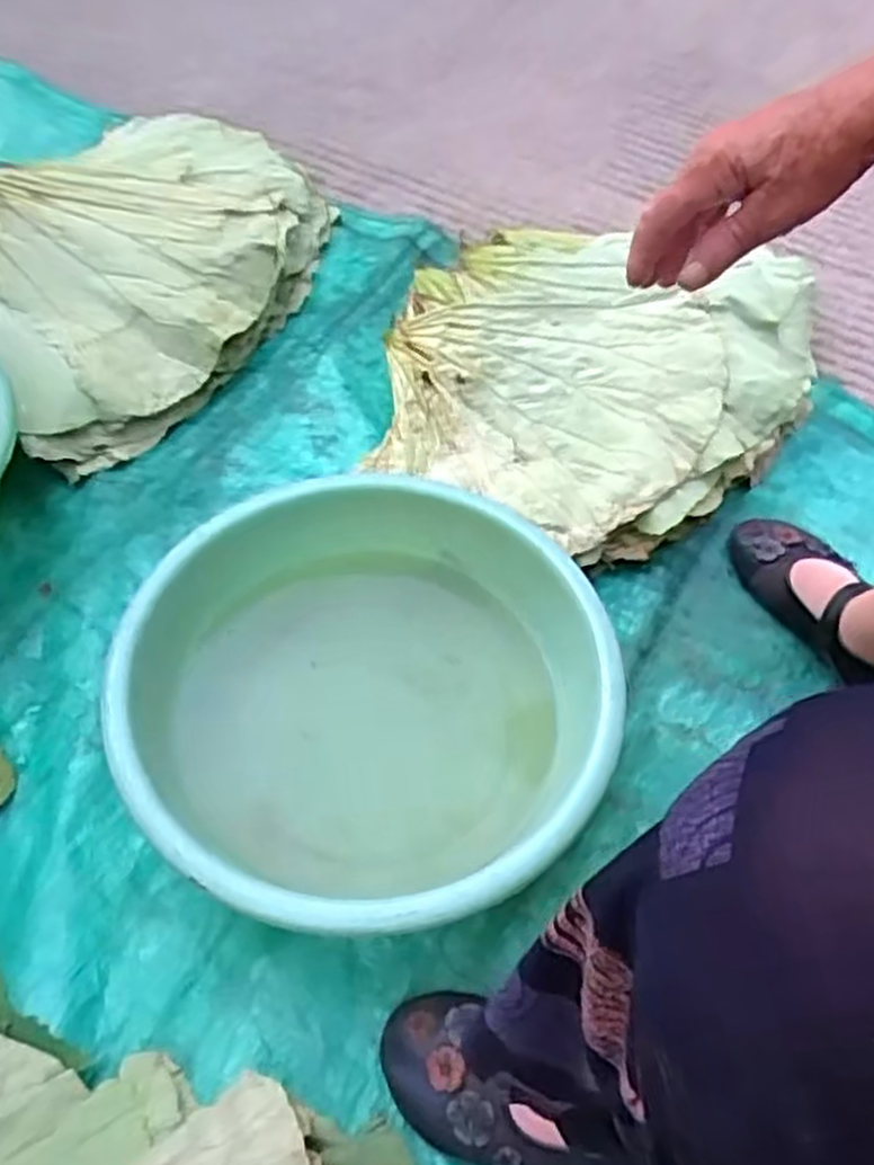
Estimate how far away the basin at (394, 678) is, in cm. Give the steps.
Edges: (100, 704), (627, 704)
Actual span ≈ 37.8 cm
Span in the image = 627 - 100 = 527 px
Focal length ≈ 870 px
Depth = focal length × actual span / span in the image = 870 × 37.8 / 527 = 62.4 cm
